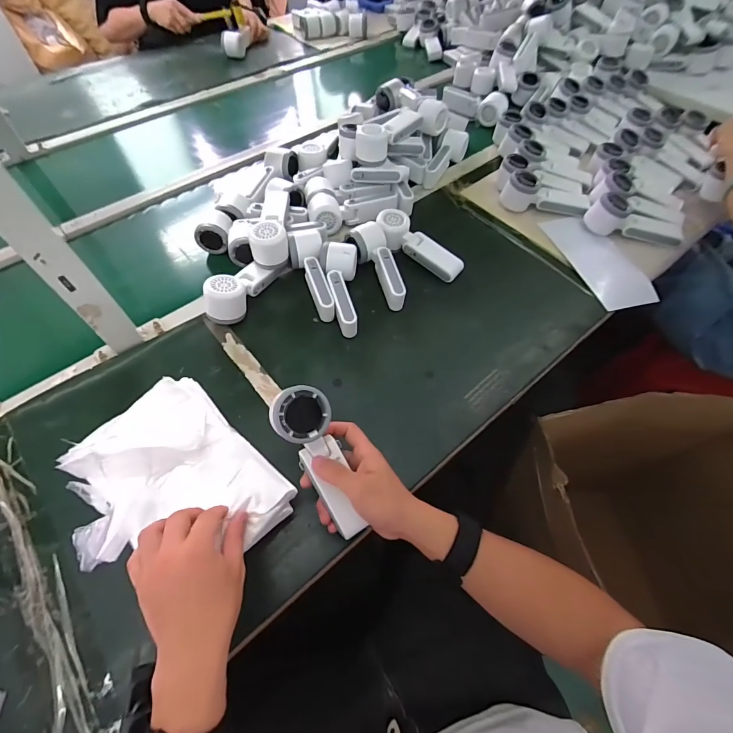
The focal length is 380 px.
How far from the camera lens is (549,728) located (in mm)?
434

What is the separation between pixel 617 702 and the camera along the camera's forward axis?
29.5cm

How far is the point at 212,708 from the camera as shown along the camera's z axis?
28.4cm

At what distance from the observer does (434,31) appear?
1.143 m

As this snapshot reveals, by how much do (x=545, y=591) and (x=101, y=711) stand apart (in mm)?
427

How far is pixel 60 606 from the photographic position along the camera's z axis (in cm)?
38.8

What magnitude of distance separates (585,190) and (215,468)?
821 millimetres

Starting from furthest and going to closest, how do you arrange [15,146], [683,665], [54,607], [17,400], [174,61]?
[174,61] → [15,146] → [17,400] → [54,607] → [683,665]

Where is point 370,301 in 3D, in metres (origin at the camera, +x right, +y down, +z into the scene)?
(0.007, -0.104, 0.618)

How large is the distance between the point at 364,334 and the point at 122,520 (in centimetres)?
37.5

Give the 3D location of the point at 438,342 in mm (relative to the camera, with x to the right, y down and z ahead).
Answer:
(110, -37, 585)

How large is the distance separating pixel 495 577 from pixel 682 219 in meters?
0.730

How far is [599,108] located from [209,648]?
1180mm

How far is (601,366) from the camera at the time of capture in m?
0.989

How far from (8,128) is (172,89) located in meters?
0.429

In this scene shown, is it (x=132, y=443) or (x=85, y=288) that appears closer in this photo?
(x=132, y=443)

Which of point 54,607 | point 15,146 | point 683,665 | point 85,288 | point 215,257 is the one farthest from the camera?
point 15,146

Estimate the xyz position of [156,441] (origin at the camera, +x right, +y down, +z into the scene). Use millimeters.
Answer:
(-217, 77, 396)

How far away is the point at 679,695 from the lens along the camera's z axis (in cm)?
26.0

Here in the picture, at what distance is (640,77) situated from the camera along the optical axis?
0.909 metres

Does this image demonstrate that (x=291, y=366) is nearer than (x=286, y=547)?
No

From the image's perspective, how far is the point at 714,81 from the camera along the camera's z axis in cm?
89.6
